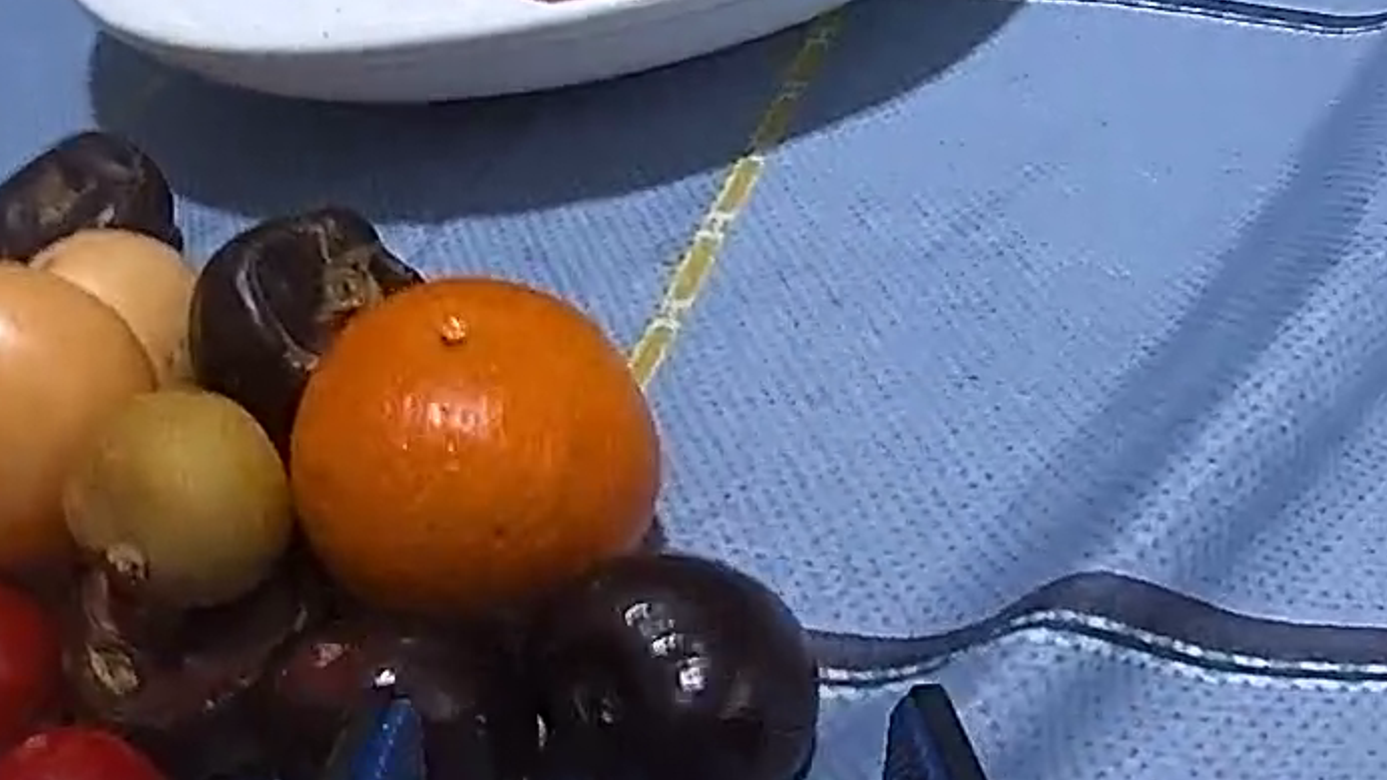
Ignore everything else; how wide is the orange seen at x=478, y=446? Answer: Probably around 0.044 m.
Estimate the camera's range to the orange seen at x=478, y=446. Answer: Roughly 0.139 m from the viewpoint.
